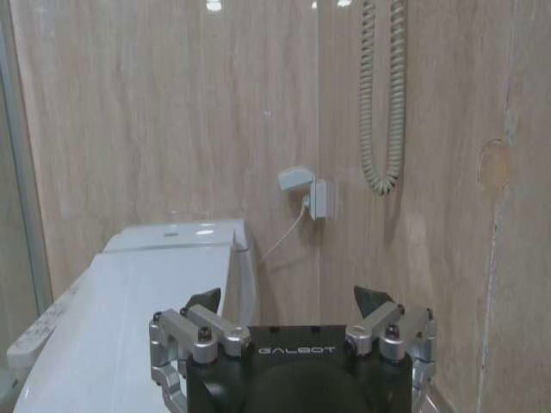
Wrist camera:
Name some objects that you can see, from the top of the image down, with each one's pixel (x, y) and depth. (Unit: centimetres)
1. beige coiled cord: [382, 186], 39.5 cm
2. white wall outlet: [320, 204], 92.4 cm
3. white toilet: [89, 354], 55.1 cm

